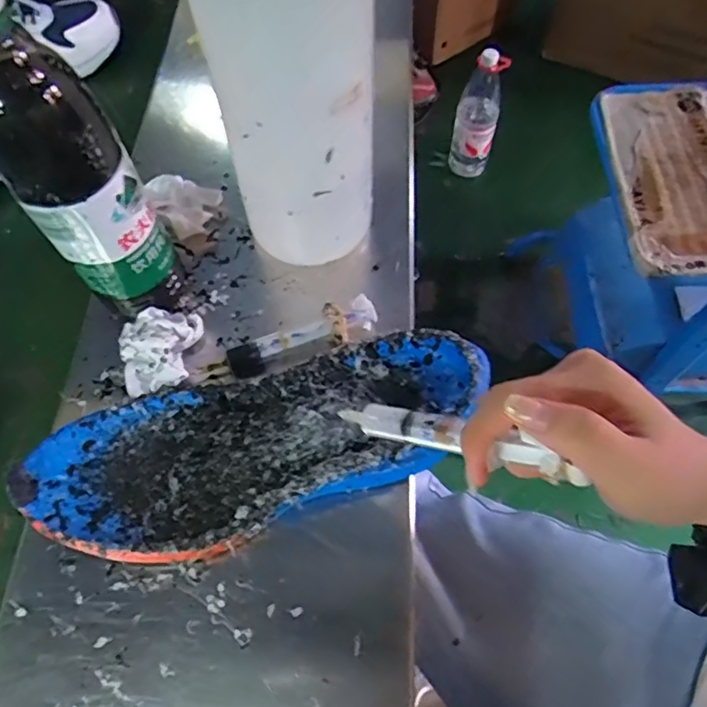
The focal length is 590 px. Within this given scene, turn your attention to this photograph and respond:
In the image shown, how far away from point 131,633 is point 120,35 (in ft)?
1.858

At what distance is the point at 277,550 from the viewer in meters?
0.350

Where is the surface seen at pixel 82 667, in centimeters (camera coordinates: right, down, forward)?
(-14.9, 17.3, 32.3)

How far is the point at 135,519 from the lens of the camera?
338 millimetres

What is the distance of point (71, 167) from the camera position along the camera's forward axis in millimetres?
304

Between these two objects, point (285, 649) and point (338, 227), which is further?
point (338, 227)

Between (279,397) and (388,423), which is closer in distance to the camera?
(388,423)

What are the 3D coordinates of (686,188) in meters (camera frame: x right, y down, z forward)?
(0.484, -0.239, 0.853)

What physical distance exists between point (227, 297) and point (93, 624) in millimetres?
226

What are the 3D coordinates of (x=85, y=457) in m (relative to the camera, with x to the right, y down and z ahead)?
(-0.162, 0.063, 0.355)

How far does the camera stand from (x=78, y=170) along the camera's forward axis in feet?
1.006

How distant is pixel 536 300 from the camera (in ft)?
4.385

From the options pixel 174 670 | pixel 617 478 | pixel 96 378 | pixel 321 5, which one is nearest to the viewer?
pixel 617 478

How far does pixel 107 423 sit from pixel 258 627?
152mm

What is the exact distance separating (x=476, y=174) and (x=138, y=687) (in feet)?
4.679

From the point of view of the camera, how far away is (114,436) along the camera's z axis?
362mm

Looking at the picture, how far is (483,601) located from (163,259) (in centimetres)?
39.8

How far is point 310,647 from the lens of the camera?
32.7 cm

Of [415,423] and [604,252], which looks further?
[604,252]

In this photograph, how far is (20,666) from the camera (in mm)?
326

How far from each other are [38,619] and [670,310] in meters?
0.979

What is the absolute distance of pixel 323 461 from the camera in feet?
1.089

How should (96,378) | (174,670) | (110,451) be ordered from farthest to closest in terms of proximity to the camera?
(96,378) → (110,451) → (174,670)
